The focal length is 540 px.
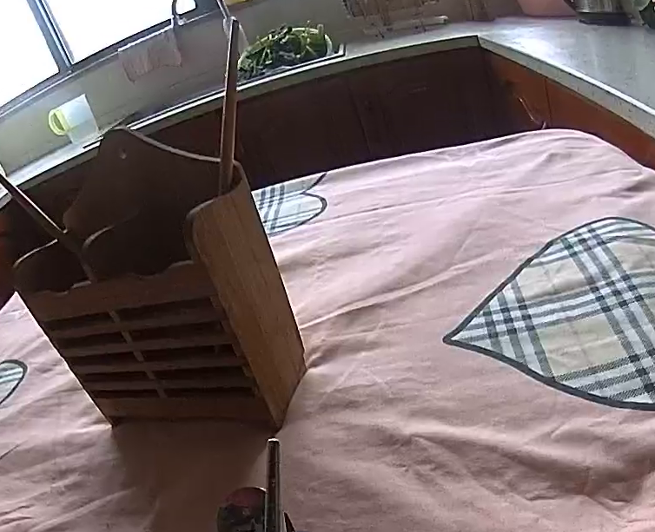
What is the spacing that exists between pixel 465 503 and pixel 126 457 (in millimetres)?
216

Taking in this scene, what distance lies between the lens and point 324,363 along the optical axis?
348mm

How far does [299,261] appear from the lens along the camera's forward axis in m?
0.476

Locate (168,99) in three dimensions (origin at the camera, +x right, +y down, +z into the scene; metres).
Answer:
(-0.547, -0.634, 1.841)

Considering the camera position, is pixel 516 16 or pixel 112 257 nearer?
pixel 112 257

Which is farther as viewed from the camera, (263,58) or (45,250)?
(263,58)

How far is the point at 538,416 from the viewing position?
25.8 centimetres

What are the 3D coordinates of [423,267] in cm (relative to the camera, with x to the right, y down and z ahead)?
(7.4, 0.0, 41.4)

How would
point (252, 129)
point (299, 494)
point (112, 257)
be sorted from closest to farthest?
point (299, 494)
point (112, 257)
point (252, 129)

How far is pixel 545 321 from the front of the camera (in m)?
0.323

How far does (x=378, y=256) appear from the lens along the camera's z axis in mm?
454

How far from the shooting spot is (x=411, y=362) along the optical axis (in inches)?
12.85

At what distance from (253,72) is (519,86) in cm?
81.7

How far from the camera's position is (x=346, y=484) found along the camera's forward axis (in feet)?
0.824

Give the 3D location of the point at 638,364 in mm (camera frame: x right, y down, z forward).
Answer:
(178, 44, 264)

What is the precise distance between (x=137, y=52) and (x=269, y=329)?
1.849m

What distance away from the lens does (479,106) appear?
1336 mm

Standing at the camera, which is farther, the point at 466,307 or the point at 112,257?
the point at 466,307

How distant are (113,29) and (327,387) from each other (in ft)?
7.070

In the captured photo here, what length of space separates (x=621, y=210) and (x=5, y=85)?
2472mm

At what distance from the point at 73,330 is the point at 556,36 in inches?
44.84

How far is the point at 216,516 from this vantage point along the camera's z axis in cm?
24.2

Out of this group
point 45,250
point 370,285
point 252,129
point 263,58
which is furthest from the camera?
point 263,58
